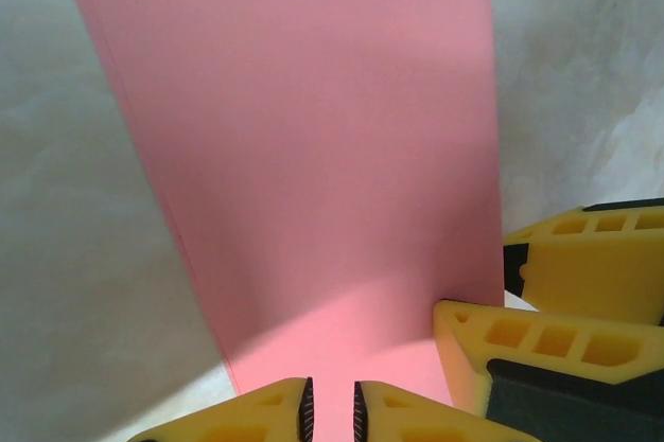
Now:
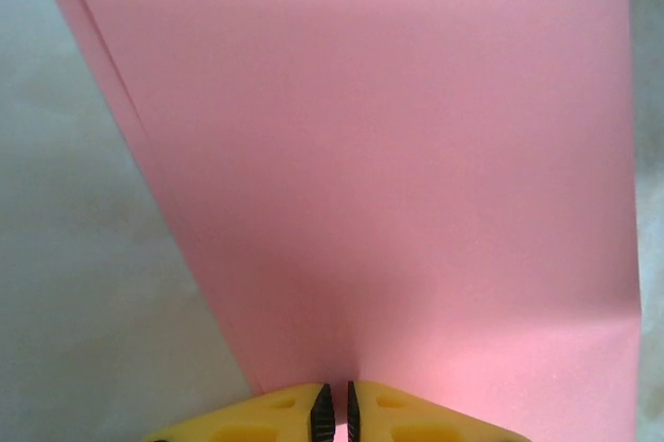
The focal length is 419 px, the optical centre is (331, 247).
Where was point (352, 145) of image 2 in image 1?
[324, 147]
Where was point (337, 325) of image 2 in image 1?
[301, 289]
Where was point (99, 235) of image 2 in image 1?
[127, 195]
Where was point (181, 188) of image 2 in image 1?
[194, 165]
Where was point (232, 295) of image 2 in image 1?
[223, 254]
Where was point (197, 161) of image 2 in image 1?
[208, 146]
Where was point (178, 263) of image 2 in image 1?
[184, 224]
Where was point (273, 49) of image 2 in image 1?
[273, 68]
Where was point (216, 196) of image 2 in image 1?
[219, 175]
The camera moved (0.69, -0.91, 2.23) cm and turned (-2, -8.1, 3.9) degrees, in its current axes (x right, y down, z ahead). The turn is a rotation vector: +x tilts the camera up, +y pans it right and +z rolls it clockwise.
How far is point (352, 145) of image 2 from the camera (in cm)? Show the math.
In image 1: (324, 147)
Lens distortion: small
Corrected for the turn = (324, 147) rotated by (2, 8.1, -3.9) degrees = (376, 129)
Disparity in x = 376 - 352 = 24 px
Pixels from centre = 376 - 331 = 45 px
Depth = (focal length × move right - pixels from centre × move ahead) / disparity = (419 × 0.69 - 45 × 2.23) / 24 = (289.11 - 100.35) / 24 = 188.76 / 24 = 7.9 cm
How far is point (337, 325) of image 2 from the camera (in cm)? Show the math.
In image 1: (301, 289)
Lens distortion: small
Corrected for the turn = (301, 289) rotated by (2, 8.1, -3.9) degrees = (363, 274)
Disparity in y = 274 - 325 = -51 px
Pixels from centre = 274 - 247 = 27 px
Depth = (focal length × move down - pixels from centre × move ahead) / disparity = (419 × (-0.91) - 27 × 2.23) / (-51) = (-381.29 - 60.21) / (-51) = -441.5 / (-51) = 8.7 cm
